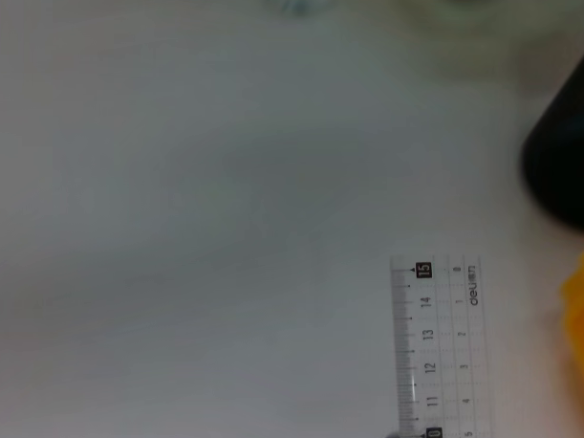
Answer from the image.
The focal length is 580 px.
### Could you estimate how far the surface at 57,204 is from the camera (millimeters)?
344 millimeters

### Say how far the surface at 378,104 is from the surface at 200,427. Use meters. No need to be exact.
0.25 meters

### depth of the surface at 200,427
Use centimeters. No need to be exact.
28 centimeters

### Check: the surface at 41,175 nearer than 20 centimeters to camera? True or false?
false

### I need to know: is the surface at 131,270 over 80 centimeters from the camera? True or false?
false

